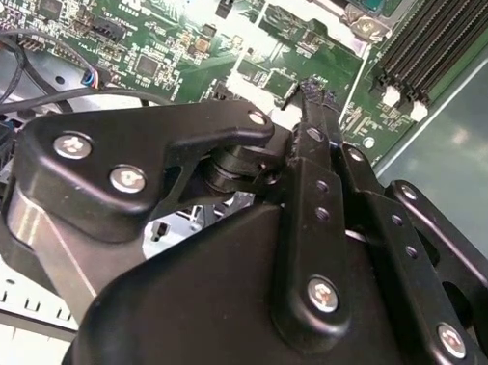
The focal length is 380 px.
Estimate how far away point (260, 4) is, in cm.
20.5
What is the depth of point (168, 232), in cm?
19.0
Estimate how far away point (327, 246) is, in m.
0.074
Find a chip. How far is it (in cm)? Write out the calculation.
Location: (49, 8)
Edge pixels: (39, 3), (61, 12)
Apparent size = √((61 - 39)² + (12 - 3)²) = 24 px
Real size ≈ 1.2 cm
Depth = focal length × real size / apparent size = 380 × 1.2 / 24 = 19.0 cm
